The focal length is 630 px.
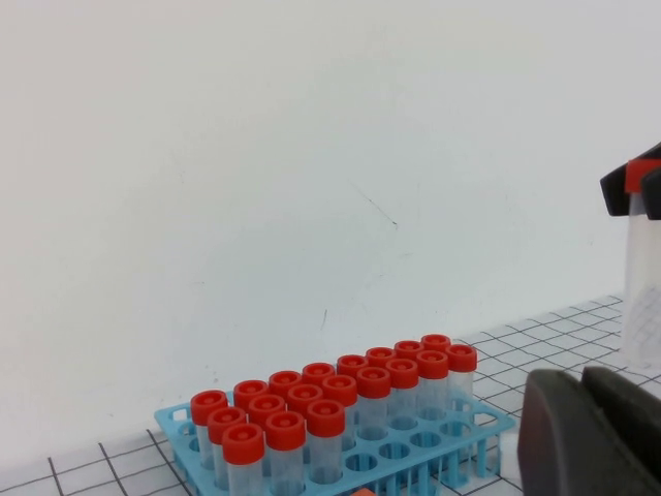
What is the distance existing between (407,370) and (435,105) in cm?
42.6

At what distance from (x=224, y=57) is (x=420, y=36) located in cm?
27.2

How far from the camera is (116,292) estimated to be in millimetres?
669

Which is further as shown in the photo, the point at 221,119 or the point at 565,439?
the point at 221,119

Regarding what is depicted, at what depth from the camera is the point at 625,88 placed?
1.040 metres

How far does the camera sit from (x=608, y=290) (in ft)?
3.718

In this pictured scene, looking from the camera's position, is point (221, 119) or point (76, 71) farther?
point (221, 119)

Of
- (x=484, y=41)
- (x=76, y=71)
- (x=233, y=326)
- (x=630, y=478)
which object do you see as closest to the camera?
(x=630, y=478)

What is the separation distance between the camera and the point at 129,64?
634mm

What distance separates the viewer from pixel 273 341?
2.569 ft

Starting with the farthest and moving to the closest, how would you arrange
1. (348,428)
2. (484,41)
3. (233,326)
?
(484,41)
(233,326)
(348,428)

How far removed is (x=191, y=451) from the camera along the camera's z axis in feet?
1.829

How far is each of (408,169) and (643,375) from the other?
0.404 m

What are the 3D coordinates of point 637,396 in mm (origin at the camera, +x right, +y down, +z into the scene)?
(48, 22, 100)

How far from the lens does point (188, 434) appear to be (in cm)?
58.9

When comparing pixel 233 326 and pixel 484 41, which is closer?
pixel 233 326

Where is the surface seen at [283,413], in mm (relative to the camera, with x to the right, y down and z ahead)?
(-38, 123, 486)

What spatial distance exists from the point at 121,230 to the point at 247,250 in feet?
0.479

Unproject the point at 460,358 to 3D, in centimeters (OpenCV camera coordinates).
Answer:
(11.9, 9.7, 59.2)

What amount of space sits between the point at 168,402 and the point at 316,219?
0.278 metres

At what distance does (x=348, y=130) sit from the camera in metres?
0.783

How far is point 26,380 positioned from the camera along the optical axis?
63.7cm

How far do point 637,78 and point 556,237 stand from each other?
0.992 ft
